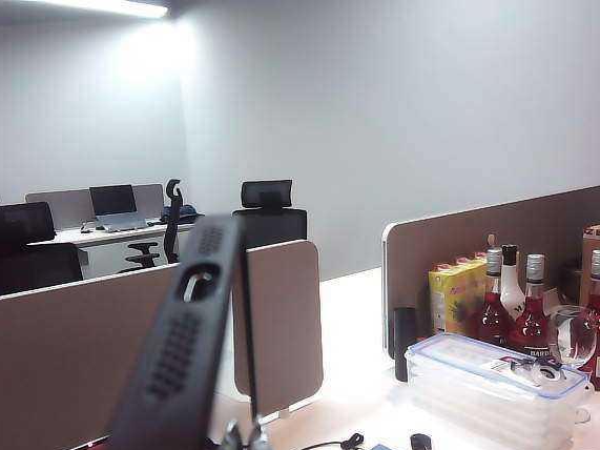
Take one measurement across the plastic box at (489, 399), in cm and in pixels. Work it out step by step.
Real size ≈ 16.2 cm
Edge pixels: (479, 433), (504, 350)
Size in the image = √((504 - 479)² + (433 - 350)²) = 87 px
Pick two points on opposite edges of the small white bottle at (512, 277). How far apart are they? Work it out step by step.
Real size ≈ 16.1 cm
Edge pixels: (512, 244), (512, 316)
Size in the image = 316 - 244 = 72 px
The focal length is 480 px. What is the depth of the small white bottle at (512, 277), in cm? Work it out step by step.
Distance from the camera = focal length × real size / size in the image = 480 × 16.1 / 72 = 107.3 cm
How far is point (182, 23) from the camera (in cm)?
467.6
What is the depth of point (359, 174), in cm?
306.1
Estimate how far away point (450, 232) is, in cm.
116.7
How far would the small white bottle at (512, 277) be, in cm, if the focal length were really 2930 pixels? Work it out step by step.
Distance from the camera = focal length × real size / size in the image = 2930 × 16.1 / 72 = 655.2 cm
